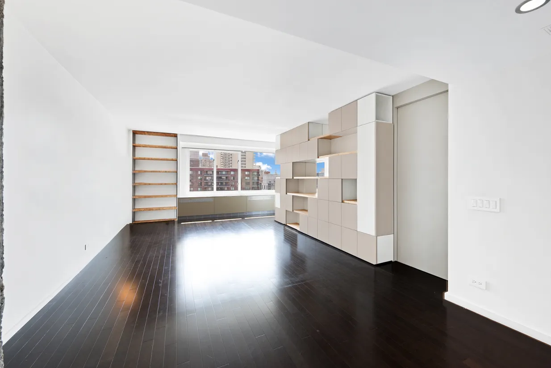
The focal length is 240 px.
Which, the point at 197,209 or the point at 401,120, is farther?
the point at 197,209

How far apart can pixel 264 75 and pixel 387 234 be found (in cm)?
286

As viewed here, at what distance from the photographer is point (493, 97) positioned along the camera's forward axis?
2.17 m

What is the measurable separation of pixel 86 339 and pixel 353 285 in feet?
8.69

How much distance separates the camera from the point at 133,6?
1.79 meters

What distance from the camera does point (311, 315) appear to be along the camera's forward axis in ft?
7.67

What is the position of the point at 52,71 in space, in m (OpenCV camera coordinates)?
(-2.34, -1.18, 2.62)

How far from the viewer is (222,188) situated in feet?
27.5

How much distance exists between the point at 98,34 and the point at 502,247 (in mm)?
4087

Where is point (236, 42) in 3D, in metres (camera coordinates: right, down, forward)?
(-0.36, -1.31, 2.23)

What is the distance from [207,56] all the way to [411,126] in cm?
285

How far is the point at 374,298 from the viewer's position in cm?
262

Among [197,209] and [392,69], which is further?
[197,209]

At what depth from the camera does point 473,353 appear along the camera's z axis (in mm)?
1800

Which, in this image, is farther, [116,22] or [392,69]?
[392,69]

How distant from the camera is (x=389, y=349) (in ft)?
6.10

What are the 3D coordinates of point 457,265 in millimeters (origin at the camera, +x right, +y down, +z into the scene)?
(1927, 853, 2485)

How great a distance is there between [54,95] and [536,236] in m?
4.81

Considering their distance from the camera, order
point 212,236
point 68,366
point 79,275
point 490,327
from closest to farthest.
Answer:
point 68,366 < point 490,327 < point 79,275 < point 212,236

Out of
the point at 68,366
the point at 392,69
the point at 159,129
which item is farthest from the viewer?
the point at 159,129

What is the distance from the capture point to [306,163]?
614cm

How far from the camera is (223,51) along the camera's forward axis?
94.2 inches

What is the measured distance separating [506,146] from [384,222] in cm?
178
